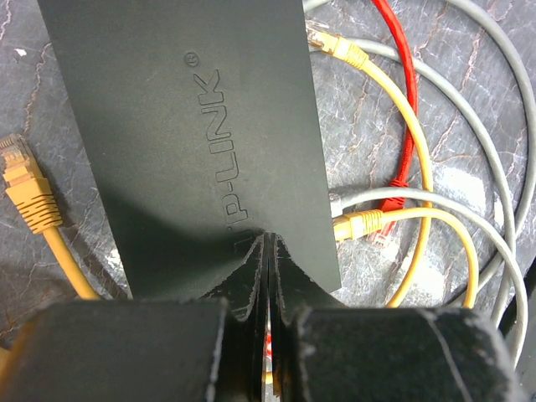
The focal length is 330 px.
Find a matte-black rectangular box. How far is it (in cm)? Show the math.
Pixel: (193, 92)
Edge pixels: (89, 158), (318, 127)
Size in pixels = sqrt((318 - 89)**2 + (158 - 127)**2) = 231 px
True size ~ 9.7 cm
Depth = focal length * true size / size in pixels = 330 * 9.7 / 231 = 13.9 cm
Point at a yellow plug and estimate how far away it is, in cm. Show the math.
Pixel: (356, 225)
Edge pixels: (356, 213), (361, 236)
Size in pixels = sqrt((361 - 356)**2 + (236 - 213)**2) = 24 px
True size ~ 1.3 cm
Depth = focal length * true size / size in pixels = 330 * 1.3 / 24 = 17.9 cm
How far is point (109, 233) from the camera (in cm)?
16.2
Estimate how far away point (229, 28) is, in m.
0.132
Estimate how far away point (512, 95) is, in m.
0.235
